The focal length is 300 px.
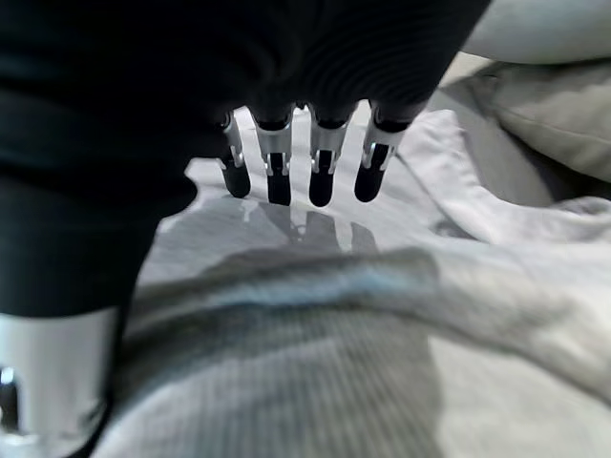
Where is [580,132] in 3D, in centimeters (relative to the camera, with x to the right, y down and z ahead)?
(34.3, -13.2, 35.3)

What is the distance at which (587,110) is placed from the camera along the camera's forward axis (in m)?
0.341

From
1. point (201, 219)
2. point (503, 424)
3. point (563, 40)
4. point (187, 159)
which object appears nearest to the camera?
point (187, 159)

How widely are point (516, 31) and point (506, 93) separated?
0.103 metres

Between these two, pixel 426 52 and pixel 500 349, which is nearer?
pixel 426 52

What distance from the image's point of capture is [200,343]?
0.098 m

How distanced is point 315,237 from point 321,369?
8.4 centimetres

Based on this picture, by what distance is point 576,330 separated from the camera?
0.111 metres

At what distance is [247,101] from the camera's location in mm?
67

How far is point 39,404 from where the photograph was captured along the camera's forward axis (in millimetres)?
74

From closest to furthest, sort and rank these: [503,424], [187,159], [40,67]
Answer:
[40,67], [187,159], [503,424]

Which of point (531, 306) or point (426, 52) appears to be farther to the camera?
point (531, 306)

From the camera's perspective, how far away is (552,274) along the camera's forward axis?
128mm

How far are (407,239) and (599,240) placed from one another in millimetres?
155

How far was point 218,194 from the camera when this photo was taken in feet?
0.575

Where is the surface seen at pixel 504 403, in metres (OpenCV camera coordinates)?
(0.070, 0.052, 0.099)

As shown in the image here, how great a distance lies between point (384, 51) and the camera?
7.0cm

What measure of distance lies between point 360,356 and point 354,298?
0.080 feet

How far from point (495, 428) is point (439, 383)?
1.9 centimetres

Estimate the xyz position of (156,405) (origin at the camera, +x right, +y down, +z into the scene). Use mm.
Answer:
(-40, 47, 89)

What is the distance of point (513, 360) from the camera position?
11.3 cm

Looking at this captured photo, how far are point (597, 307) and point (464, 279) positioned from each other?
0.157ft
